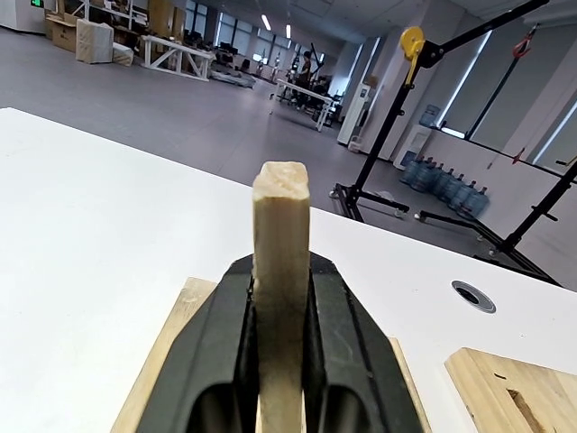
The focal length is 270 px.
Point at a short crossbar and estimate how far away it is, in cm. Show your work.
Location: (280, 198)
Opposite edges: (252, 297), (306, 297)
Span in pixels = 306 − 252 = 54 px
Physical span ≈ 1.3 cm
Distance from the camera = focal length × physical span ÷ span in pixels = 270 × 1.3 ÷ 54 = 6.5 cm
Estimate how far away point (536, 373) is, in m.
0.23
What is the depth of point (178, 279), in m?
0.23
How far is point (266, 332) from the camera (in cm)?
6.9
